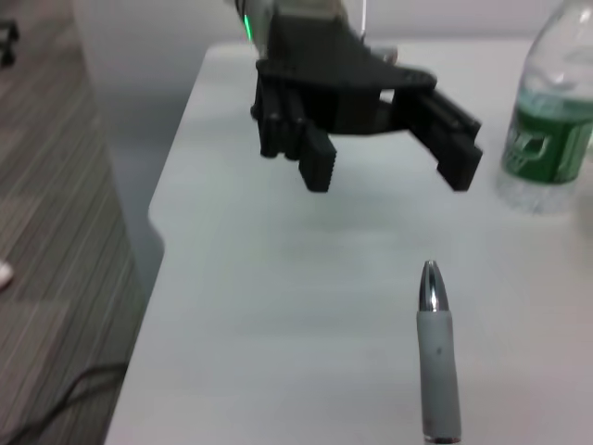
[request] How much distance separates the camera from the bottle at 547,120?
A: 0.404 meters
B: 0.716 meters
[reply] A
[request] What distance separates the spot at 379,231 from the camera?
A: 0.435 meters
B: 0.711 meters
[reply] A
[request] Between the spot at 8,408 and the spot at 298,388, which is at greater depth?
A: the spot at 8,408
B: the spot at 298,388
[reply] A
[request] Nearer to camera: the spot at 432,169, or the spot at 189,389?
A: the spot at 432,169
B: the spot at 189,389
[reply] B
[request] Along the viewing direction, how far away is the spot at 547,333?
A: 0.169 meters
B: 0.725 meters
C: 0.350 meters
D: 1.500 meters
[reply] C
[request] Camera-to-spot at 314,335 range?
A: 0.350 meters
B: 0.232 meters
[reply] A
